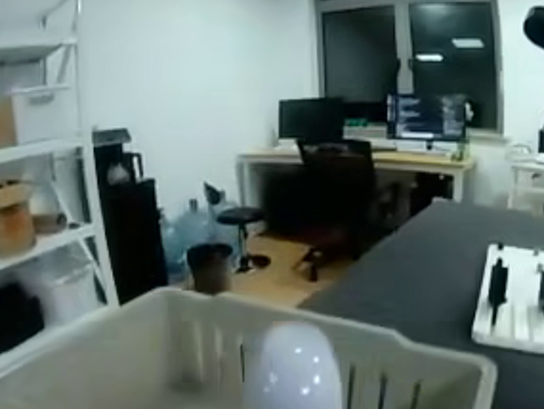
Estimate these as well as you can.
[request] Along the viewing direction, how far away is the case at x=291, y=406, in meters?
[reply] ~0.08 meters.
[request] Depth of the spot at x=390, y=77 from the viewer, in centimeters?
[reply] ~317 centimeters.
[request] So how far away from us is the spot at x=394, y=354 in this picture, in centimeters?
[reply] ~20 centimeters.
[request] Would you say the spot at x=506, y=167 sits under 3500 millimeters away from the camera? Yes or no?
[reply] Yes.
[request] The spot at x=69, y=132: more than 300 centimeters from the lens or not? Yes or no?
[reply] No.
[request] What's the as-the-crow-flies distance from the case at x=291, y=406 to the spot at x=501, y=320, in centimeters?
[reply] ~35 centimeters.
